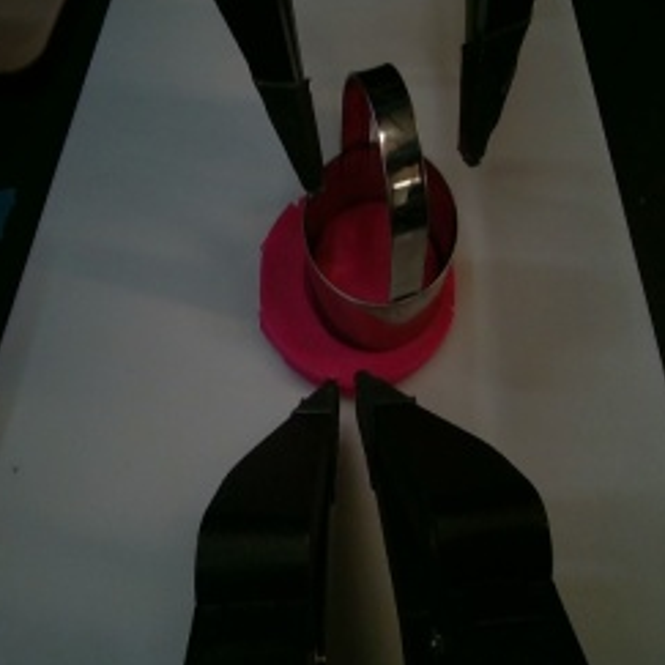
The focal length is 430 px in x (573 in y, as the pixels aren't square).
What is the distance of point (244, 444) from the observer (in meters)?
0.160

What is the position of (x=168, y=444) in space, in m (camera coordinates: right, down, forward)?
(-0.062, 0.032, 0.162)

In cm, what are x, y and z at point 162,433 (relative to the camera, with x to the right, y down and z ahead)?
(-6.5, 2.9, 16.3)

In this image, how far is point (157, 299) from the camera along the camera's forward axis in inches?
7.19

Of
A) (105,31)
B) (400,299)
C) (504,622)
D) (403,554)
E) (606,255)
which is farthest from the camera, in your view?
(105,31)

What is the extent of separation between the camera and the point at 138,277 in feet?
0.613

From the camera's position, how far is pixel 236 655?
65 millimetres

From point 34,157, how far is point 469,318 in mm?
219

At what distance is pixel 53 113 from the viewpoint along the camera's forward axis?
22.3 cm

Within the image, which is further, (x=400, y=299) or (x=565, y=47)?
(x=565, y=47)

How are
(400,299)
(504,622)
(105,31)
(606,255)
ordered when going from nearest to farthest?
(504,622), (400,299), (606,255), (105,31)

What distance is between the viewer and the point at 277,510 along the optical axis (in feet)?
0.247

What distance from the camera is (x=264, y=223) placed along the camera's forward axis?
193 millimetres

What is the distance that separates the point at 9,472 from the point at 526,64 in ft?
0.893

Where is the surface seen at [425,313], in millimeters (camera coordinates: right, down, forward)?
(33, -5, 152)

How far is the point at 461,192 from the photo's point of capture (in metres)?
0.194

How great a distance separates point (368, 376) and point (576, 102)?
16.4cm

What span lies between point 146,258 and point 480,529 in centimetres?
16.7

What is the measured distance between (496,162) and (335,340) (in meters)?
0.106

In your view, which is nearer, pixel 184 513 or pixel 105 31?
pixel 184 513

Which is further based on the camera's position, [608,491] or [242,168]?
[242,168]

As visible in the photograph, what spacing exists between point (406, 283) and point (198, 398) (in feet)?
0.285

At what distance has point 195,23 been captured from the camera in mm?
238
